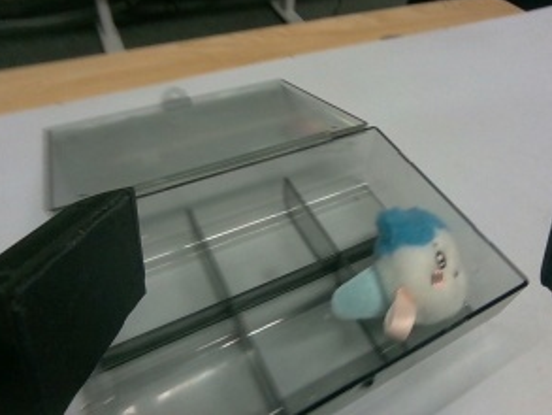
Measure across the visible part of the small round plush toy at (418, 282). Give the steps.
Physical span ≈ 4.5 cm
Opposite edges: (377, 260), (461, 307)
Span in pixels = sqrt((461 - 377)^2 + (307 - 260)^2) = 96 px
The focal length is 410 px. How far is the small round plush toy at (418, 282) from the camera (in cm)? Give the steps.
Depth = focal length * physical span / span in pixels = 410 * 4.5 / 96 = 19.2 cm
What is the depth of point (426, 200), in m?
0.228
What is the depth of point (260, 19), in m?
1.824
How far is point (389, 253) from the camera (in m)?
0.183
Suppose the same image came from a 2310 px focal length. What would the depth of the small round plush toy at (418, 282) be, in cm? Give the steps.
Depth = focal length * physical span / span in pixels = 2310 * 4.5 / 96 = 108.3 cm
